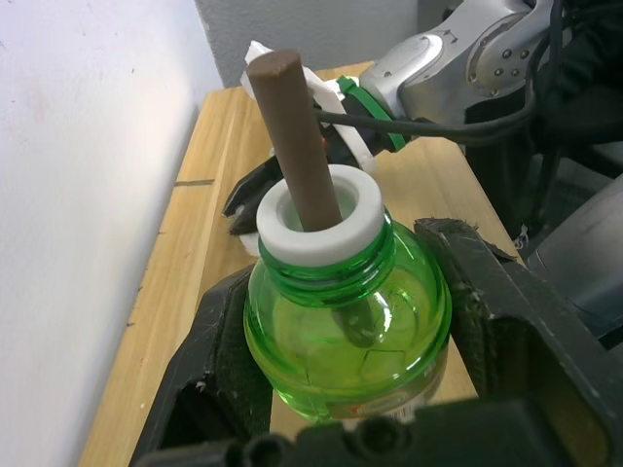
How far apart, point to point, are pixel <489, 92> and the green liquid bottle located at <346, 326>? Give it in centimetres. About 24.9 centimetres
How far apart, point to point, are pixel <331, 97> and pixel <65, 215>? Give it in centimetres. About 19.0 centimetres
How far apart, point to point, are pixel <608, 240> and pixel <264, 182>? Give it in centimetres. About 27.4 centimetres
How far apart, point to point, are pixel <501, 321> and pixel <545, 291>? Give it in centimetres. About 1.0 centimetres
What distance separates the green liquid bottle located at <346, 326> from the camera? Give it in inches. About 2.8 inches
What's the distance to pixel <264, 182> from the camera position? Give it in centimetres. About 27.6 centimetres
